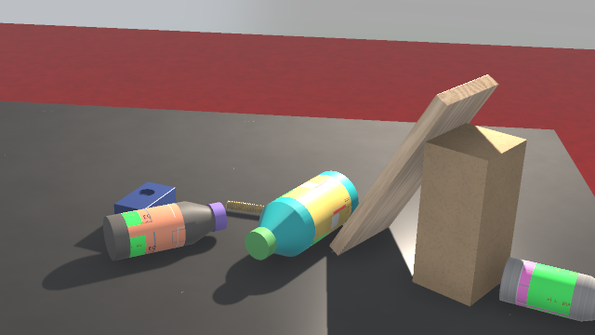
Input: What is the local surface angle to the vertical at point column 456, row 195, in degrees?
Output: roughly 0 degrees
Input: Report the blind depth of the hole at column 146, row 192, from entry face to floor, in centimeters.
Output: roughly 0.5cm
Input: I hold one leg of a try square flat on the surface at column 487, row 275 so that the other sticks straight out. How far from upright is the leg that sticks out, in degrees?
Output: roughly 90 degrees
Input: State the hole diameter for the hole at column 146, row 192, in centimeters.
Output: roughly 1.8cm
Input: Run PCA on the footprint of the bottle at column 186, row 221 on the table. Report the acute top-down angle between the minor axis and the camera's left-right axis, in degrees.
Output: roughly 62 degrees
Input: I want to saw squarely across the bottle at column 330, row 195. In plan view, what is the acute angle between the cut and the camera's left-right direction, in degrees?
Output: roughly 34 degrees
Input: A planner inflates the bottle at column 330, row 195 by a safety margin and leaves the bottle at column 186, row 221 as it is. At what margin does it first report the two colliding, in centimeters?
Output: roughly 3.7cm
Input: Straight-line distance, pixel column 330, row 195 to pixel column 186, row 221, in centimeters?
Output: roughly 15.3cm
